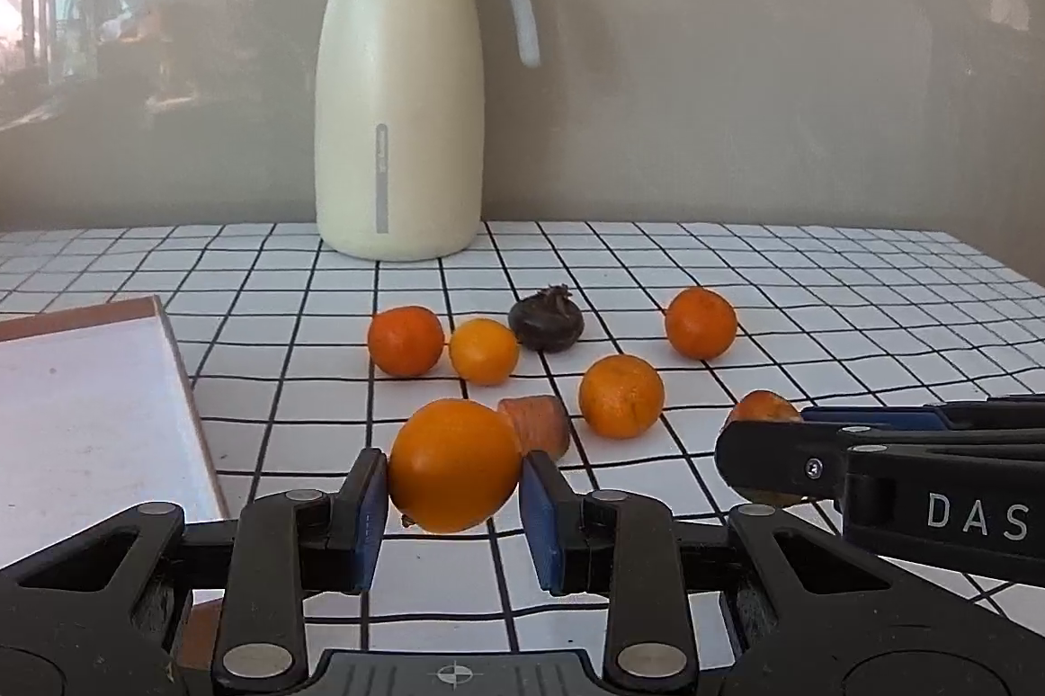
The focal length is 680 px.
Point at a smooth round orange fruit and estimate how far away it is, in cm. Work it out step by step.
Position in the image: (453, 464)
Endpoints: (415, 522), (490, 409)
Span in the image = sqrt((490 - 415)**2 + (522 - 409)**2) = 136 px
True span ~ 3.1 cm
Distance from the camera = focal length * true span / span in the image = 680 * 3.1 / 136 = 15.5 cm
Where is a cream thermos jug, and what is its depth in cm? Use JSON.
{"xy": [398, 63], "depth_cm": 45.7}
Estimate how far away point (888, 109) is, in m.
0.63
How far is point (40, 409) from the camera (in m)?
0.29
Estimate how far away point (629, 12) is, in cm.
58.1
